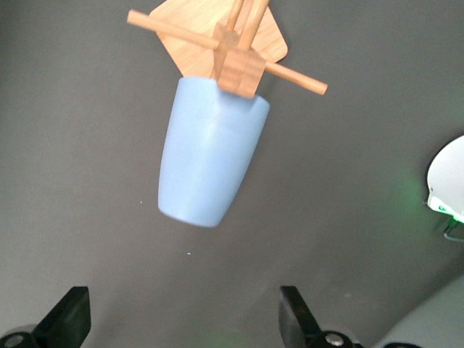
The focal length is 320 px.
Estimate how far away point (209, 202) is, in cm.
25.3
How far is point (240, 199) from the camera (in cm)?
64.2
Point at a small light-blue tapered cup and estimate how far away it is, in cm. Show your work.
Location: (215, 128)
Edges: (166, 139), (247, 167)
Size in pixels = sqrt((247 - 166)^2 + (167 - 139)^2) = 86 px
Actual size: about 6.9 cm
Depth = focal length * actual size / size in pixels = 320 * 6.9 / 86 = 25.7 cm
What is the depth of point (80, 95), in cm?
55.5
